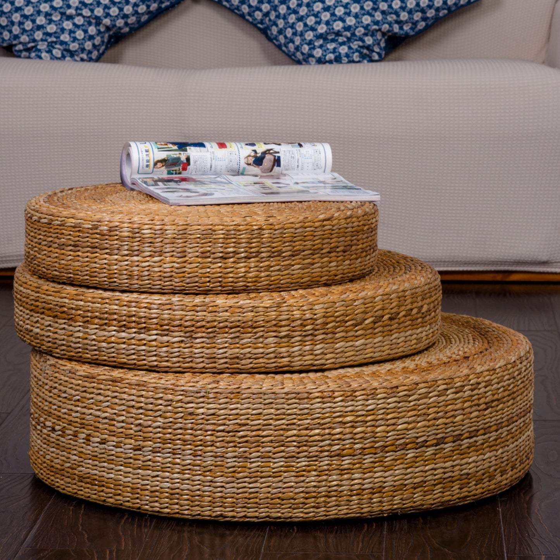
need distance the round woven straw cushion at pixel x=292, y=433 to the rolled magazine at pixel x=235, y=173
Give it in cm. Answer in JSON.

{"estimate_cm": 47}

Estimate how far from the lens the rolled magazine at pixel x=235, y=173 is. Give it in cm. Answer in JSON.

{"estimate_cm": 182}

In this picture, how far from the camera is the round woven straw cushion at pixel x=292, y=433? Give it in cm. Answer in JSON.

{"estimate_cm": 151}

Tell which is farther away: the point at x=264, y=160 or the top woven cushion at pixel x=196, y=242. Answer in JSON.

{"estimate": "point at x=264, y=160"}

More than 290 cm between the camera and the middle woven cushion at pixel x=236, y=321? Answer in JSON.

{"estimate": false}

